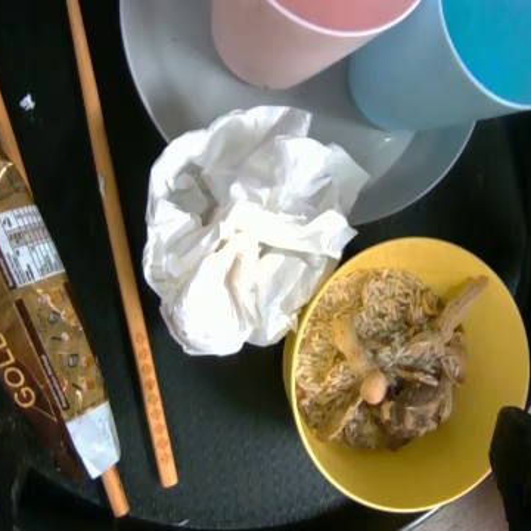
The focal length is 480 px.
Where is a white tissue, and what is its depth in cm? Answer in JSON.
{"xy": [255, 186], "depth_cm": 18.3}
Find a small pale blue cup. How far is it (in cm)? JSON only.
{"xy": [478, 59], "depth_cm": 20.4}
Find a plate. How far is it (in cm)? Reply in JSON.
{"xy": [191, 89], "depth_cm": 22.4}
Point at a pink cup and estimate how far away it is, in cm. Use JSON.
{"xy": [282, 37], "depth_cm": 16.7}
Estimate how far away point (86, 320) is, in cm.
21.5
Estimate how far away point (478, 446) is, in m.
0.225
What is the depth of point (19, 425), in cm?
20.5
